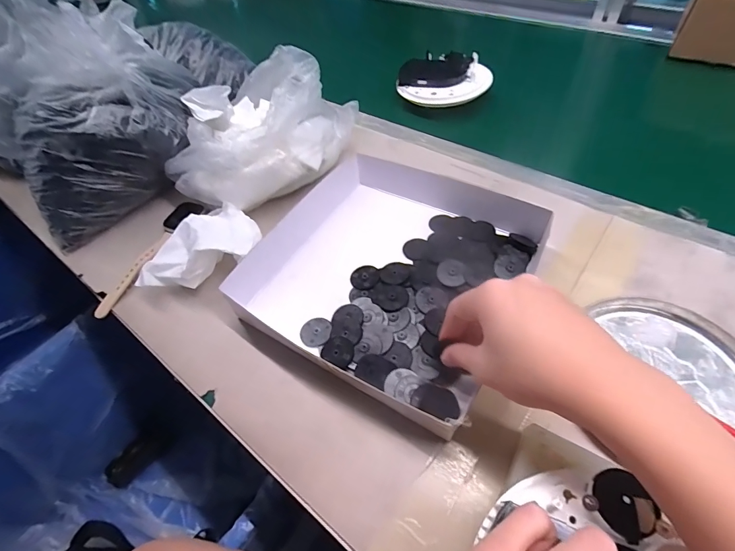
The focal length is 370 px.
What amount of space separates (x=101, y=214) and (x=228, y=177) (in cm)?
16.2

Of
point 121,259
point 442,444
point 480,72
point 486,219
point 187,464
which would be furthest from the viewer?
point 187,464

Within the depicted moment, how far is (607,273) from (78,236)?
518 millimetres

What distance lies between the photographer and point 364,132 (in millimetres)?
472

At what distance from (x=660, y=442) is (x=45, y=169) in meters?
0.517

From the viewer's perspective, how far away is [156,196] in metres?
0.422

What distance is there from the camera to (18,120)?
49.7 centimetres

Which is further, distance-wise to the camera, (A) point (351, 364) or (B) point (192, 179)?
(B) point (192, 179)

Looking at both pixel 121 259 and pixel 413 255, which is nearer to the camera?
pixel 413 255

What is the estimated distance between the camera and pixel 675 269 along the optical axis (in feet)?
1.040

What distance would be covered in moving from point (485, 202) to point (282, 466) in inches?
11.06

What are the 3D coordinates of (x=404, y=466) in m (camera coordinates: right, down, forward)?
(0.024, 0.127, 0.246)

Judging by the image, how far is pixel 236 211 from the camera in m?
0.353

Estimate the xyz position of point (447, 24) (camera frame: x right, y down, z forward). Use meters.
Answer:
(0.215, -0.679, 1.003)

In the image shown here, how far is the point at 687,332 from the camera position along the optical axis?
0.280 m

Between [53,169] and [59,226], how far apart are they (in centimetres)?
5.6

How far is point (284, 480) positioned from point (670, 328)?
0.996ft

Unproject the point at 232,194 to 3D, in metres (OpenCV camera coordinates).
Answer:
(-0.131, -0.079, 0.361)

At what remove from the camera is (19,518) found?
1.943ft

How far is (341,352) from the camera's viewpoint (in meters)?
0.290

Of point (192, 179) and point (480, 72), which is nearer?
point (192, 179)

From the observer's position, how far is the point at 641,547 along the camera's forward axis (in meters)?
0.173

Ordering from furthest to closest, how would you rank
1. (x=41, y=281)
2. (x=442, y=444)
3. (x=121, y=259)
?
1. (x=41, y=281)
2. (x=121, y=259)
3. (x=442, y=444)
